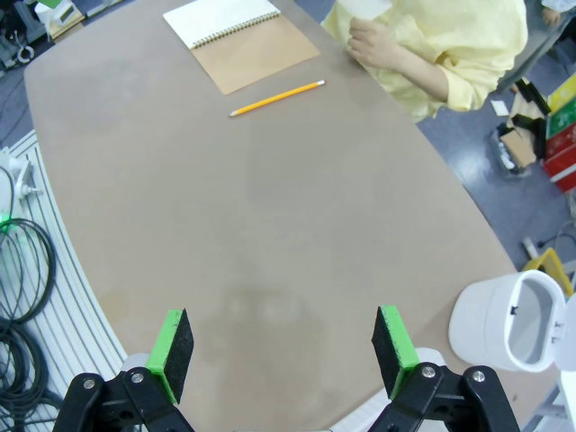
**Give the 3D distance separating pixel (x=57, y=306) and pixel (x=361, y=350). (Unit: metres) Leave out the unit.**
0.569

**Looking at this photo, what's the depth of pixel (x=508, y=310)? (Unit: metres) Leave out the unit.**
0.327

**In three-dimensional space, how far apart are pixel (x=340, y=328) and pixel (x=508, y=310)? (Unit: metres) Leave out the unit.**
0.229

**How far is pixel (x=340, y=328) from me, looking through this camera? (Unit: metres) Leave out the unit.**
0.435

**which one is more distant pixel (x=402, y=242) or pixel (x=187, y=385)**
pixel (x=402, y=242)

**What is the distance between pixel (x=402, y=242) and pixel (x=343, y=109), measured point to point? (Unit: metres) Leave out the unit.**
0.244

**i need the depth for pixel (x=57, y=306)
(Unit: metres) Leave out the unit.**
0.521

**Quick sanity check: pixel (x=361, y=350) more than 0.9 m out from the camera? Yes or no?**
No

